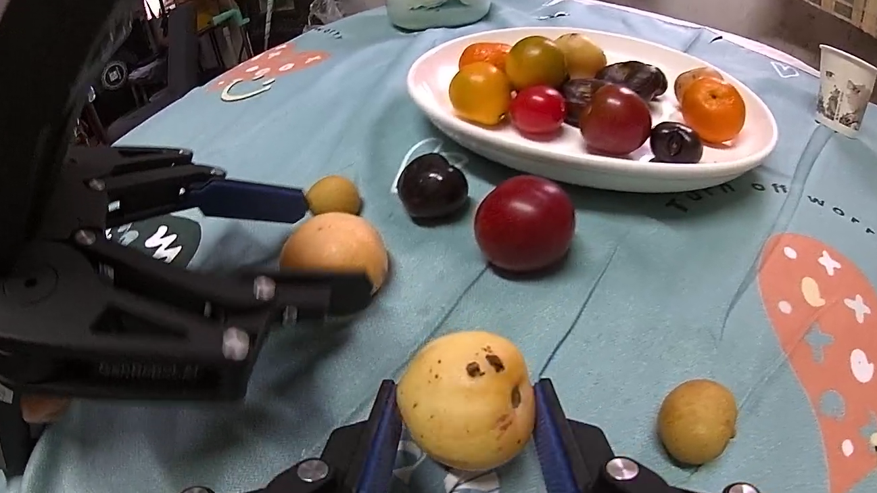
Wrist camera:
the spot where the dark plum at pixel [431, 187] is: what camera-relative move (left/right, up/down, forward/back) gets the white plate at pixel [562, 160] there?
5.8 cm left; 0.9 cm down; 1.6 cm forward
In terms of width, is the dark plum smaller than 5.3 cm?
yes
